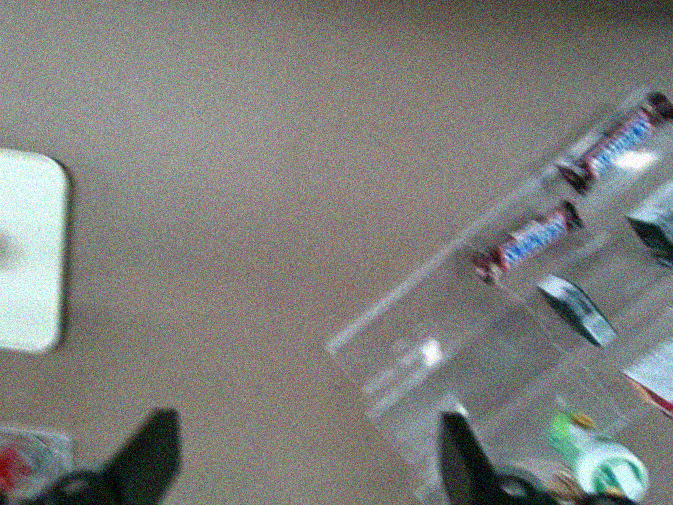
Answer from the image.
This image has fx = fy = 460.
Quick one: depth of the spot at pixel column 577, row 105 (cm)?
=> 57 centimetres
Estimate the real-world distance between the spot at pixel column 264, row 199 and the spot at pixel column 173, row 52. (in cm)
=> 21 centimetres
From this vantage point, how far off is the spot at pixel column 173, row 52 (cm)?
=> 57 centimetres
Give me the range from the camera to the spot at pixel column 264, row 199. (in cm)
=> 59 centimetres
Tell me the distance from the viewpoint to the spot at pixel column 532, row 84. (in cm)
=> 57 centimetres
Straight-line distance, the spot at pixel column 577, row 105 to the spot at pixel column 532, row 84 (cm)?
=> 6 centimetres
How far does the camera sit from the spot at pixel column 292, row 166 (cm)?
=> 59 centimetres
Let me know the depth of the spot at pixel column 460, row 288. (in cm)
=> 59 centimetres
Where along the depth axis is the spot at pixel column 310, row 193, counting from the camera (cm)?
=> 59 centimetres
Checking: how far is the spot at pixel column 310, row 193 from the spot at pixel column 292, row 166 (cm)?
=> 4 centimetres
